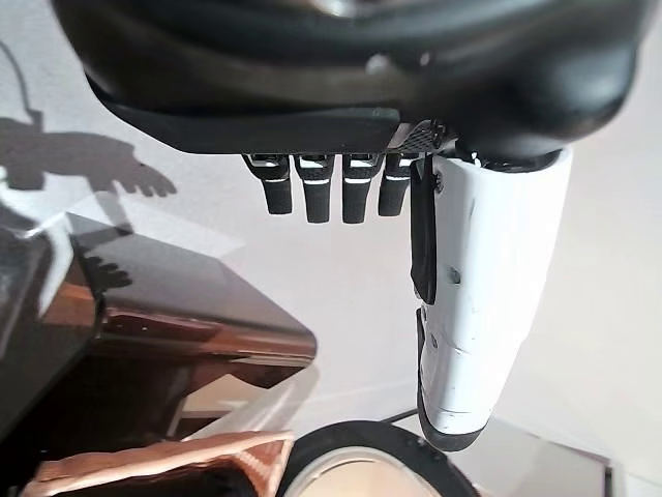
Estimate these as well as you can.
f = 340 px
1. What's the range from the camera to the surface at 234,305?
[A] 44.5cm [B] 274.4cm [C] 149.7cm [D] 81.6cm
A
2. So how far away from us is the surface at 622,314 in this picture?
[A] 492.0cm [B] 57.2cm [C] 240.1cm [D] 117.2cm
D
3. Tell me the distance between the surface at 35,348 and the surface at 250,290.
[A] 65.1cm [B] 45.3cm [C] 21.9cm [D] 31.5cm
D
